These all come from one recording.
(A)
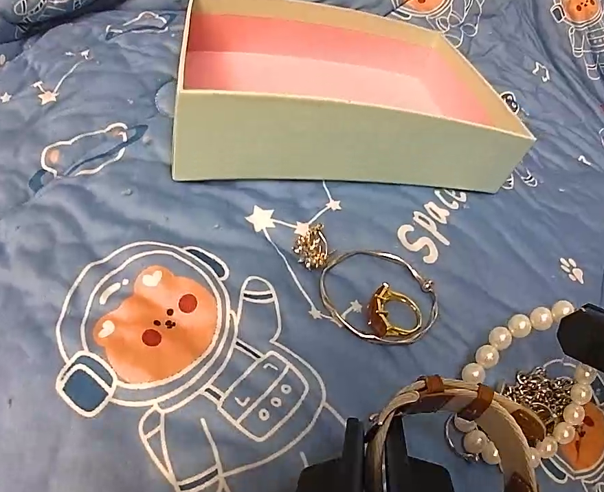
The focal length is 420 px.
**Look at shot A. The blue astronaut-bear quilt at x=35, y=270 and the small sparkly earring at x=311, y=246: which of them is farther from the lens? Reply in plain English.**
That would be the small sparkly earring.

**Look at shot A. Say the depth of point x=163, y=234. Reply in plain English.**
I'd estimate 17.4 cm.

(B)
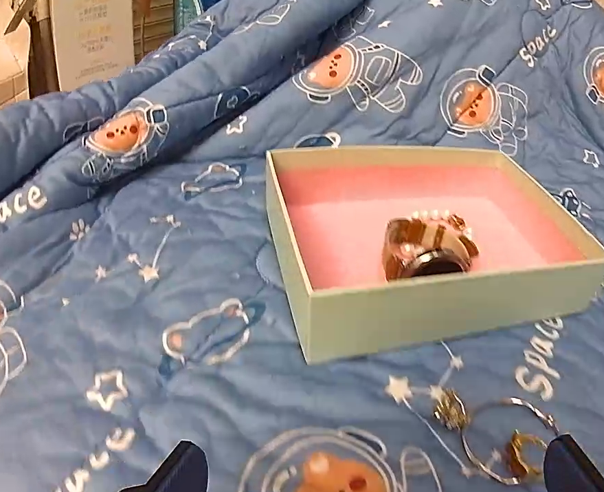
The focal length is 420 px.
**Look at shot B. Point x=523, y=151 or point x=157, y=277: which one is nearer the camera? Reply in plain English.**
Point x=157, y=277 is nearer.

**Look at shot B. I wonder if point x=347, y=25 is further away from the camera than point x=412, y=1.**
Yes

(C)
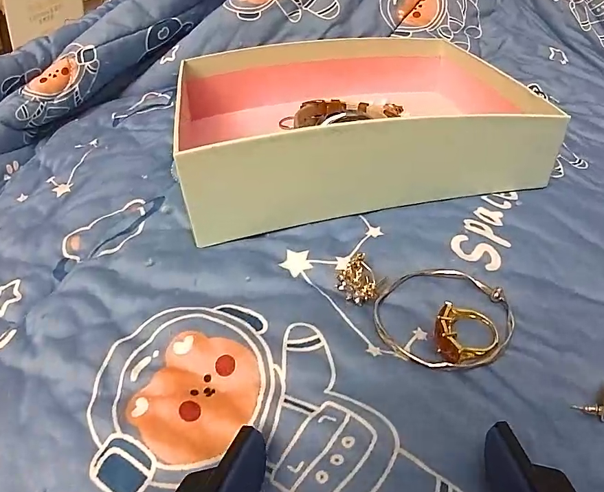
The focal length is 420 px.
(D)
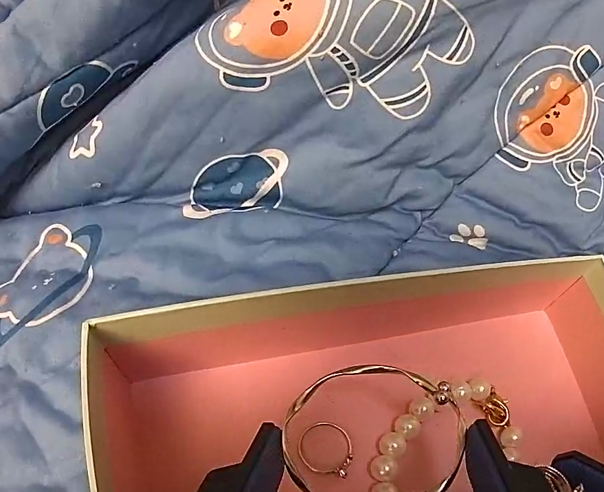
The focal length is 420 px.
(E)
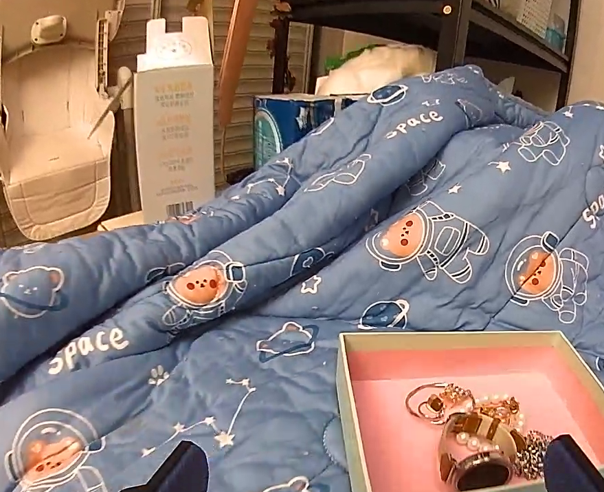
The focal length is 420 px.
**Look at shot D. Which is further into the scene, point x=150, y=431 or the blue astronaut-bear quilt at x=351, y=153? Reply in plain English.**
The blue astronaut-bear quilt at x=351, y=153 is the more distant one.

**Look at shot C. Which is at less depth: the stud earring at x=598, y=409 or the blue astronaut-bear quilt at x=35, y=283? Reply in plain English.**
The stud earring, it seems.

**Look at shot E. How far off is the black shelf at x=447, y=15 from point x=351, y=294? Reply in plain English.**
Looks like 55.0 cm.

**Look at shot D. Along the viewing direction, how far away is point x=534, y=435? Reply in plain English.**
It's roughly 14.5 cm from the lens.

